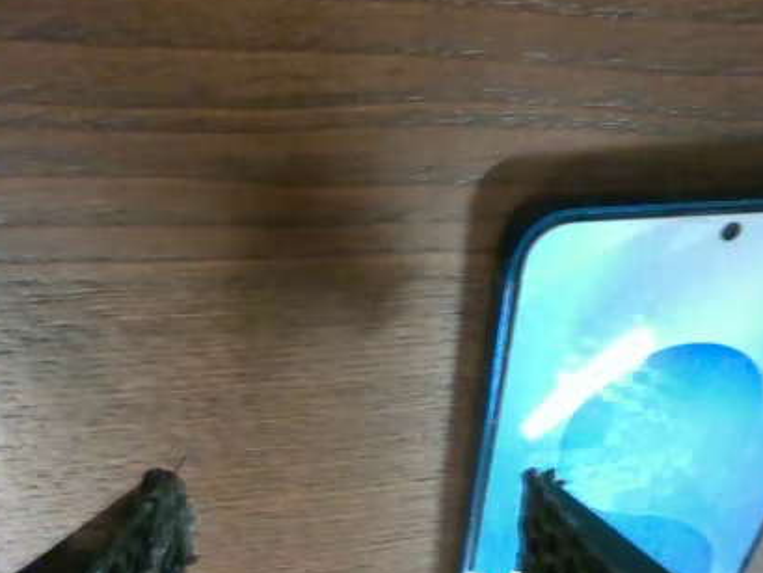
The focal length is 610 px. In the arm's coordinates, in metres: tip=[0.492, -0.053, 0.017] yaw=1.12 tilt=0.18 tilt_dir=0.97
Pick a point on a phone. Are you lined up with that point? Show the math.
Phone: pixel (689, 309)
Spot straight below the gripper: (338, 407)
Offset right in the picture ≈ 0.063 m
Offset up in the picture ≈ 0.022 m
Picture right, in the arm's axes = (cos(yaw), sin(yaw)) = (cos(1.12), sin(1.12)) = (0.436, 0.900)
Picture up, in the arm's axes = (-sin(yaw), cos(yaw)) = (-0.900, 0.436)
Move = offset right × picture right + offset up × picture up = 0.063 × (0.436, 0.900) + 0.022 × (-0.900, 0.436) = (0.008, 0.066) m
New position = tip + move = (0.492, -0.053) + (0.008, 0.066) = (0.500, 0.013) m
Distance to move = √(0.008² + 0.066²) = 0.066 m
Lined up (within 0.02 m)? 0.066 ≥ 0.02, so no
